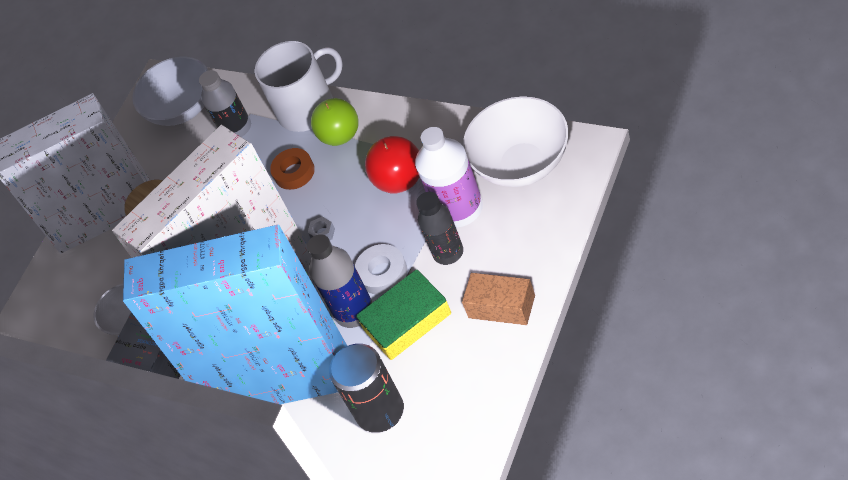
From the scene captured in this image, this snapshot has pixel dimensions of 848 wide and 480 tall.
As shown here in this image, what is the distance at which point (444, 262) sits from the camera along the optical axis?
6.277 feet

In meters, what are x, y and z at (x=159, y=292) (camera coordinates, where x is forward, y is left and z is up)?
(1.620, 0.304, -0.060)

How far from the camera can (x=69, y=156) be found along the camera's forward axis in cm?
196.5

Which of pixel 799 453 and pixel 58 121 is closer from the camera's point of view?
pixel 58 121

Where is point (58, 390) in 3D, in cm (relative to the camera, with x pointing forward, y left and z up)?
(126.5, 32.8, -13.5)

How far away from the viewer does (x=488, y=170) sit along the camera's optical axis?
6.479 ft

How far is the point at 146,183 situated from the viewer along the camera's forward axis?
199.2 cm

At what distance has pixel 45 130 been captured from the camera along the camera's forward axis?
1.96 metres

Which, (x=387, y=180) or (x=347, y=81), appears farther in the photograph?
(x=347, y=81)

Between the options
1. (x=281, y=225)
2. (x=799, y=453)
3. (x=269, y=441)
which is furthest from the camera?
(x=799, y=453)

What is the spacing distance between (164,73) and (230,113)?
190 millimetres

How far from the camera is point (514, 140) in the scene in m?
2.00

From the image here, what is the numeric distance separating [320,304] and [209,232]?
0.538 ft

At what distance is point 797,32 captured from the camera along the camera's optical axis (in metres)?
3.06

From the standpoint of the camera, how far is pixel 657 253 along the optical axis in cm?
283.0

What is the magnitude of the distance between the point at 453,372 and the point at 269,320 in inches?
10.61

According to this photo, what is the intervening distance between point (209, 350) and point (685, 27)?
175.9 cm
